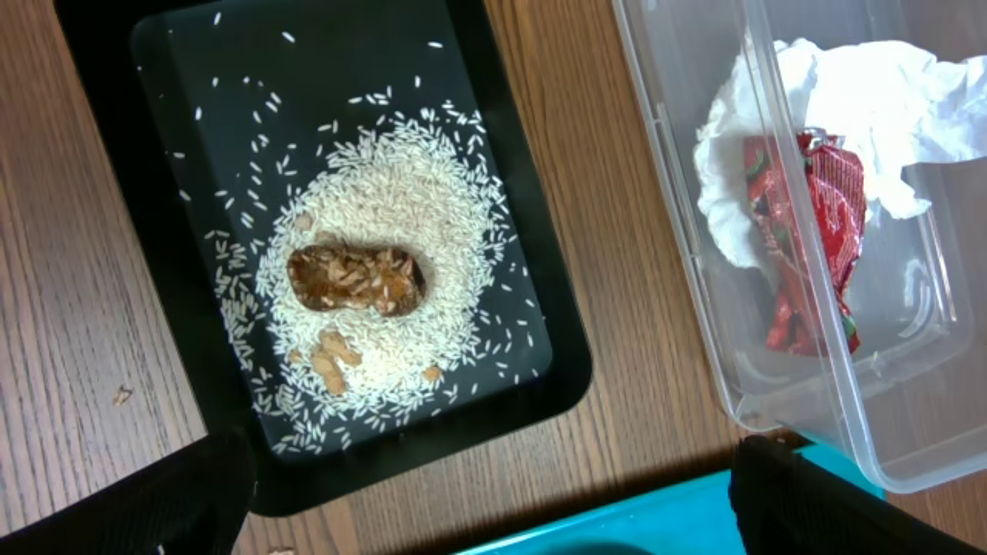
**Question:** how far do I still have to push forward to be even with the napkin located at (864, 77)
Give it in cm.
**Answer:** 24.8 cm.

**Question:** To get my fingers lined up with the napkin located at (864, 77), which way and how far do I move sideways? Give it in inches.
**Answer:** 8.7 in to the right.

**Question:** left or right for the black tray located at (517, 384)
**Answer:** Right.

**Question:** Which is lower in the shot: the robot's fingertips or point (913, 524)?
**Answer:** Point (913, 524).

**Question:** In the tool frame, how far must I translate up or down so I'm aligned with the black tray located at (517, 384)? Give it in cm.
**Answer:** 11.2 cm down.

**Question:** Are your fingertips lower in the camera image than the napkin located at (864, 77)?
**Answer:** Yes.

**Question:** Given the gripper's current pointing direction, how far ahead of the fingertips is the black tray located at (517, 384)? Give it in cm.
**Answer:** 16.5 cm.

